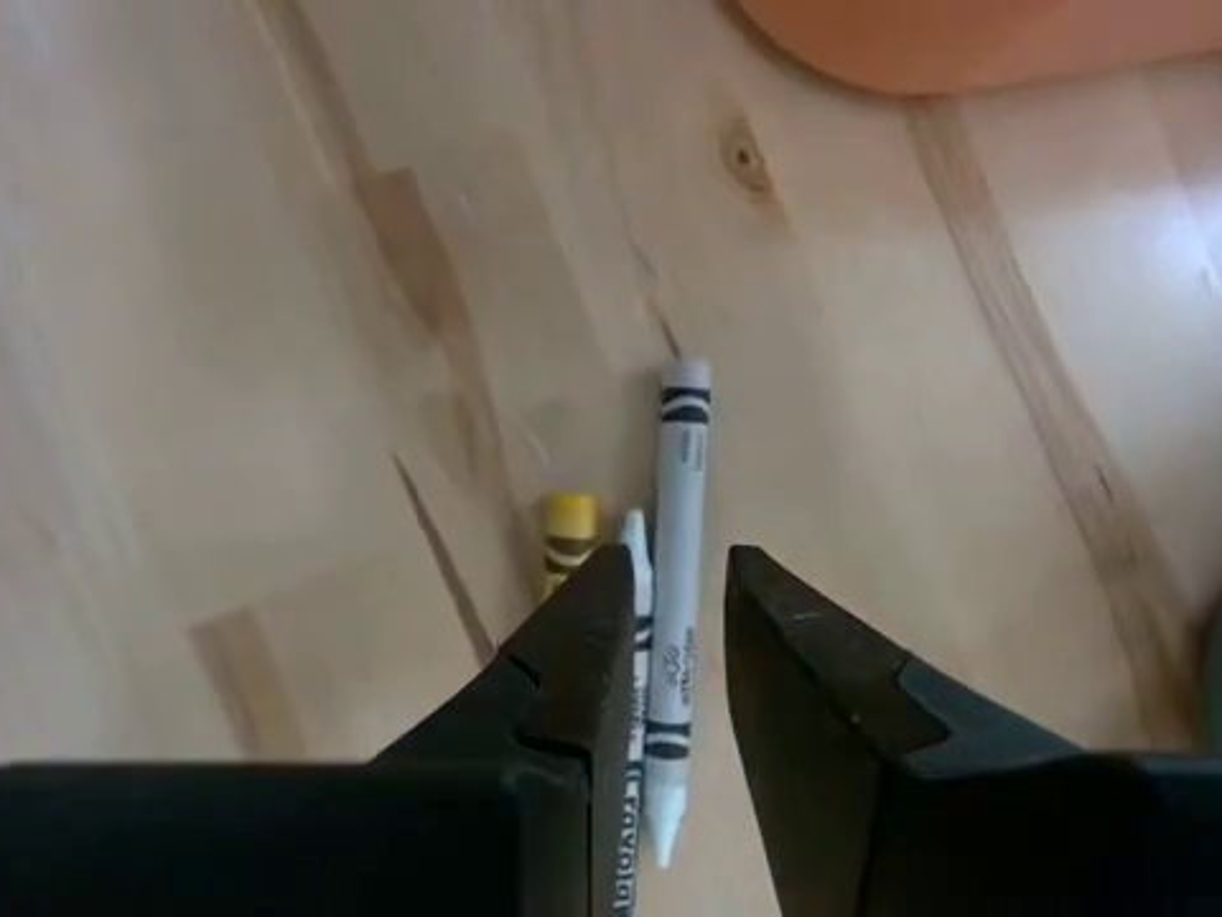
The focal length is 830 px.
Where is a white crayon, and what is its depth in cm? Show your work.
Location: (686, 383)
Opposite edges: (659, 862), (687, 361)
Span in the image = √((687 − 659)² + (862 − 361)²) = 502 px
Actual span ≈ 9.1 cm
Distance from the camera = focal length × actual span ÷ span in the image = 830 × 9.1 ÷ 502 = 15.0 cm
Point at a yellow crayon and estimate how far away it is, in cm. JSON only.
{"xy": [574, 508], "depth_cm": 14.7}
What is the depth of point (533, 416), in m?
0.153
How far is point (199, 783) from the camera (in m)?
0.034
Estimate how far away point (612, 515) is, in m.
0.154
